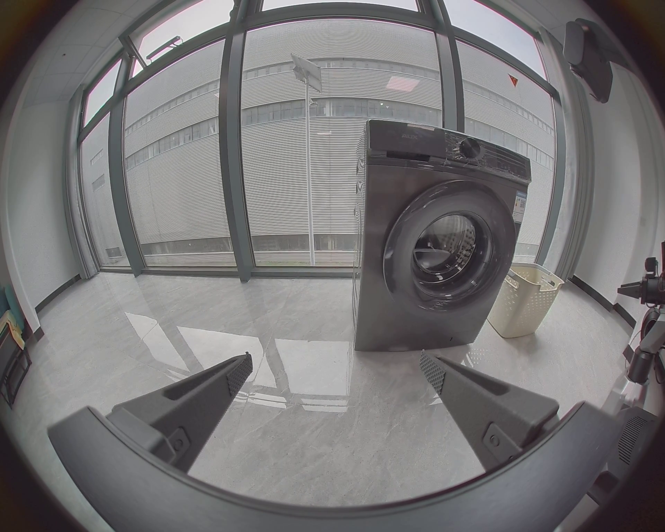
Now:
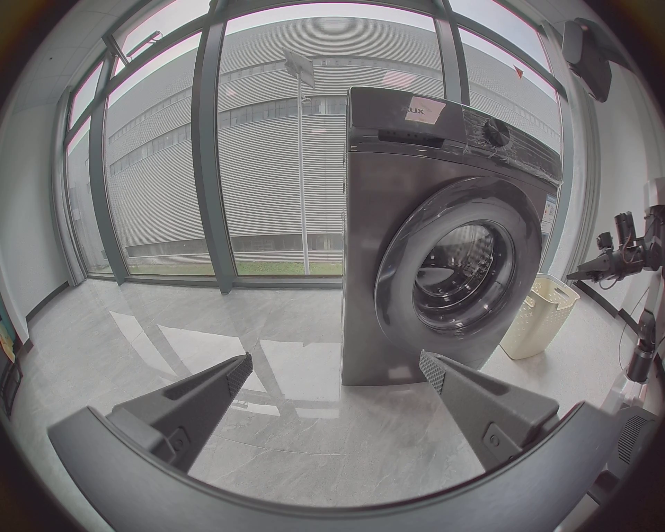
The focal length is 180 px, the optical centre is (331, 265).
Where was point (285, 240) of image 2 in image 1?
[301, 234]
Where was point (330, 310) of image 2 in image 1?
[342, 295]
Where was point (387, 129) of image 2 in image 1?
[392, 150]
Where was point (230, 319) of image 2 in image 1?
[252, 302]
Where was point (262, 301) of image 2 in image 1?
[279, 288]
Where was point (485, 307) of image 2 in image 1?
[472, 282]
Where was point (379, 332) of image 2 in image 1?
[386, 298]
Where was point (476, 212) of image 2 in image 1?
[456, 204]
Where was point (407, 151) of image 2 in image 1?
[405, 165]
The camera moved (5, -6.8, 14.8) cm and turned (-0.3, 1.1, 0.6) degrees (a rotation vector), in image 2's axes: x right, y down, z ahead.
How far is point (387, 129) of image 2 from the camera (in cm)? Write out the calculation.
Same point in image 1: (392, 150)
Lens distortion: too large to triangulate
Depth by eye: about 24.2 cm
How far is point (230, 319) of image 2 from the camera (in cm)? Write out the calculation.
Same point in image 1: (252, 302)
Lens distortion: too large to triangulate
Depth by eye: about 91.3 cm
